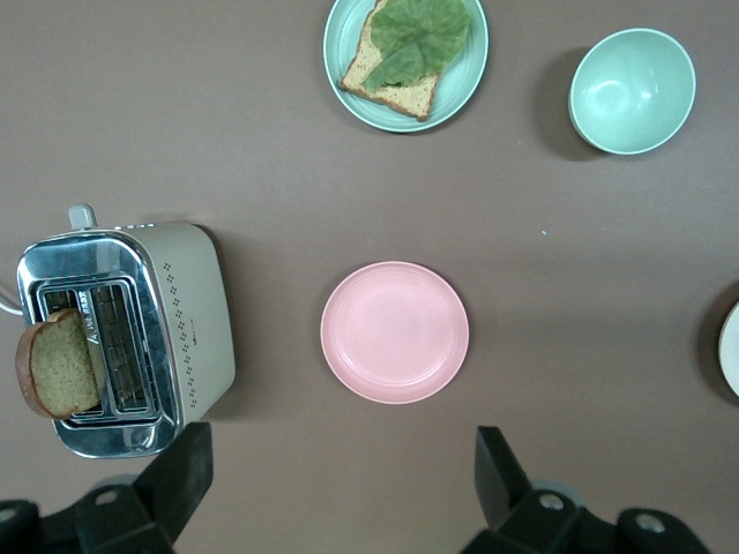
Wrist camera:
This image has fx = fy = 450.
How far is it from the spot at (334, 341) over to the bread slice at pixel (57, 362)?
Around 317 millimetres, point to point.

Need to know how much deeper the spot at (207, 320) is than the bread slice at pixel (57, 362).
The spot at (207, 320) sits 113 millimetres further back.

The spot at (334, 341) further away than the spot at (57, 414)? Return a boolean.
true

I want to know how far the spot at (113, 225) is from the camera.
Its depth is about 626 millimetres.

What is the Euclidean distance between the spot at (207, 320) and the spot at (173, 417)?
Around 122 millimetres.

